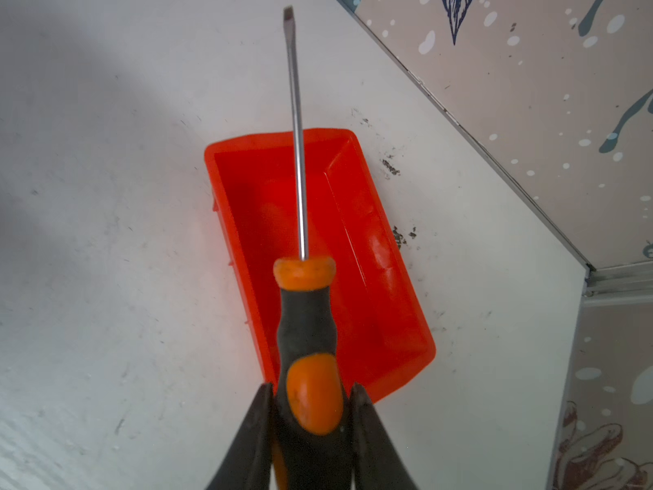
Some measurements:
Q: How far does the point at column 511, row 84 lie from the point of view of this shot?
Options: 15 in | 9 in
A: 15 in
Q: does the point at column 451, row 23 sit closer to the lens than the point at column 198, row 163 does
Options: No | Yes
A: No
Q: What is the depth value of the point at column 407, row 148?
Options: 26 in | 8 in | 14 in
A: 14 in
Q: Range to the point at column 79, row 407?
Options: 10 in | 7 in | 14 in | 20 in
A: 7 in
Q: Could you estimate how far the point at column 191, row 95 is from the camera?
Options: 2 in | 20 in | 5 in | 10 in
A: 10 in
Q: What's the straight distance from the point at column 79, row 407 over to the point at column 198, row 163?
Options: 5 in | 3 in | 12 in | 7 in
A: 7 in
